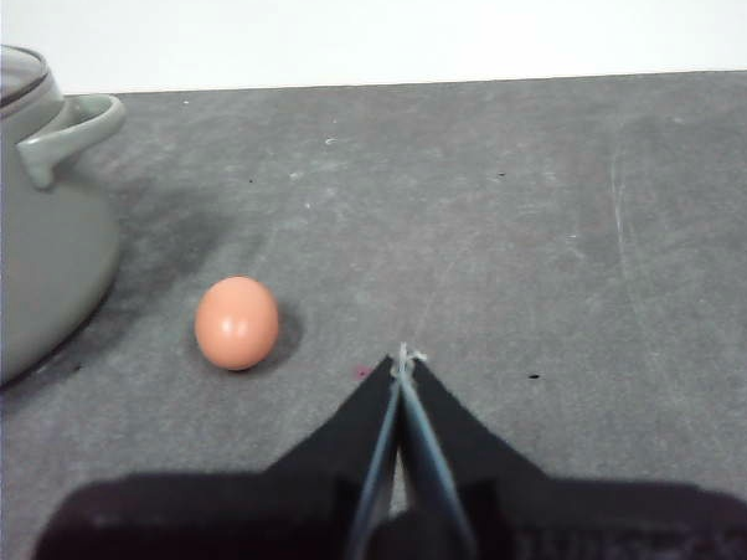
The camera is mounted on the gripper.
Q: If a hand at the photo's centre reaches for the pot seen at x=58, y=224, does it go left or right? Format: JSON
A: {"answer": "left"}
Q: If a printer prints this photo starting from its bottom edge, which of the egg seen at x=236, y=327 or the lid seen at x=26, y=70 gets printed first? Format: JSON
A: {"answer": "the egg"}
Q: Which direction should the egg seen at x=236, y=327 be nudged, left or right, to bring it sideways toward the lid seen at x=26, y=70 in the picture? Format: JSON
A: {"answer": "left"}
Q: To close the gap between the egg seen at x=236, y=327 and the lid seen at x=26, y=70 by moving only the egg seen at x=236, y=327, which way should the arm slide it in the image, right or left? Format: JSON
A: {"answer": "left"}
